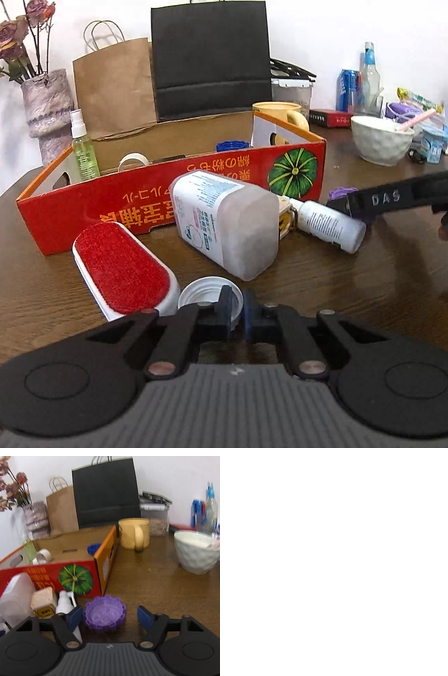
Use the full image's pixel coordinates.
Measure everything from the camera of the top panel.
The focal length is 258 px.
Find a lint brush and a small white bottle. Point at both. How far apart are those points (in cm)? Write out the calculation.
Lint brush: at (122, 267), depth ≈ 16.9 cm
Small white bottle: at (329, 222), depth ≈ 21.1 cm
Difference in the image plane ≈ 16.3 cm
Depth difference = 21.1 − 16.9 = 4.2 cm
Distance = √(difference in the image plane² + depth difference²) = √(16.3² + 4.2²) = 16.8 cm
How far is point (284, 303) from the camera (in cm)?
17.4
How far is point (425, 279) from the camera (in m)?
0.175
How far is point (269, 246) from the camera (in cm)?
19.2
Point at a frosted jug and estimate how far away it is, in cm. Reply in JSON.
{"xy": [229, 221], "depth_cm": 16.8}
